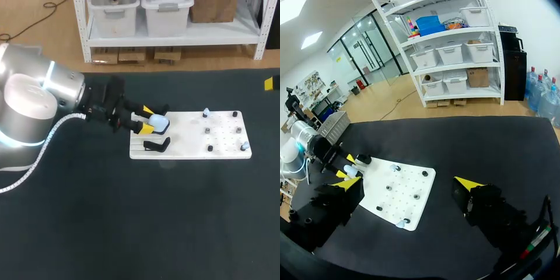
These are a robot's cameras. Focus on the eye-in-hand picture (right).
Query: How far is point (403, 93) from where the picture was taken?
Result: 244.2 centimeters
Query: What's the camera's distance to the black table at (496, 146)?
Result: 27.8 centimeters
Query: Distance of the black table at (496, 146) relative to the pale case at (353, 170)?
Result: 40.4 centimeters
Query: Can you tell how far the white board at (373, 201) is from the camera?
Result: 28.4 centimeters
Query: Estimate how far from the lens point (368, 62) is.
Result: 314.6 centimeters
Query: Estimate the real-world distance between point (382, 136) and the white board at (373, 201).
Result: 25.0 centimeters
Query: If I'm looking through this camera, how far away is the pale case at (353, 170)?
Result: 32.0 centimeters
